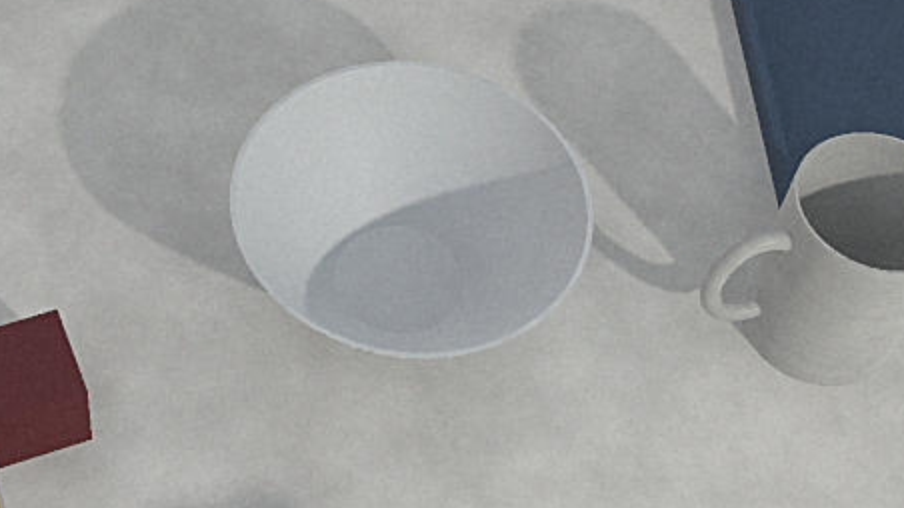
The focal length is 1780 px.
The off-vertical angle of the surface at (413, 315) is 90 deg.
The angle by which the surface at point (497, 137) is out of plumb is 36 deg.
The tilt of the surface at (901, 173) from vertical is 1 deg.
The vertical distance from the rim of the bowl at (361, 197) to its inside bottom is 6.9 centimetres.
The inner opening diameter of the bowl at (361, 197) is 17.1 centimetres.
